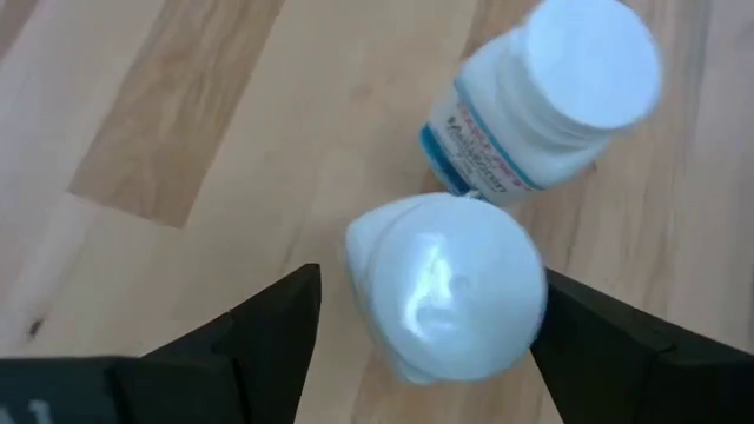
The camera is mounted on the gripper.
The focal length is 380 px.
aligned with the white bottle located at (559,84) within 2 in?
No.

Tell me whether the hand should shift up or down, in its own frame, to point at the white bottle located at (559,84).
Up.

